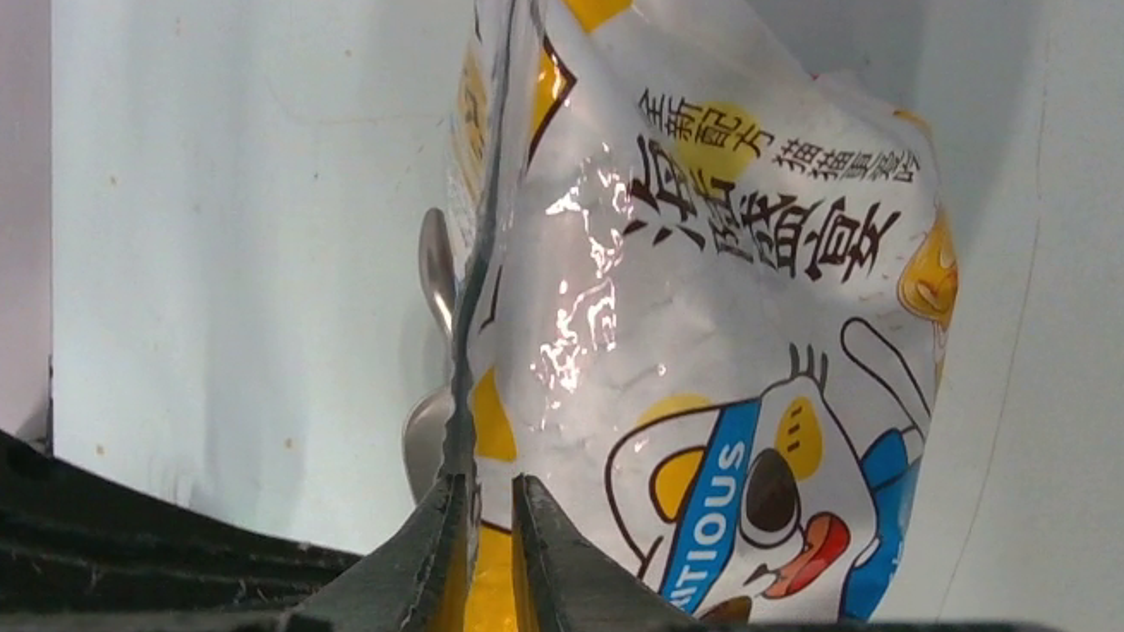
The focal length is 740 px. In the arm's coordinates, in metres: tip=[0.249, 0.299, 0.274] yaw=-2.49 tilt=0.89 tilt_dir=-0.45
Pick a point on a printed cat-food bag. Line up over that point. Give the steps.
Printed cat-food bag: pixel (711, 279)
Spot straight below the gripper: (739, 385)
Error right in the image ≈ 0.033 m, ignoring height (the point only appears left of the landing spot because of the viewpoint)
Error up in the image ≈ 0.044 m
Image right, in the arm's axes = (cos(yaw), sin(yaw)) = (cos(-2.49), sin(-2.49)) = (-0.795, -0.606)
Image up, in the arm's axes = (-sin(yaw), cos(yaw)) = (0.606, -0.795)
Move = error right × image right + error up × image up = 0.033 × (-0.795, -0.606) + 0.044 × (0.606, -0.795) = (0.000, -0.055) m
Target = tip + move = (0.249, 0.299) + (0.000, -0.055) = (0.249, 0.244) m
Distance to move = √(0.000² + (-0.055)²) = 0.055 m
Already lined up (within 0.02 m)? 0.055 ≥ 0.02, so no
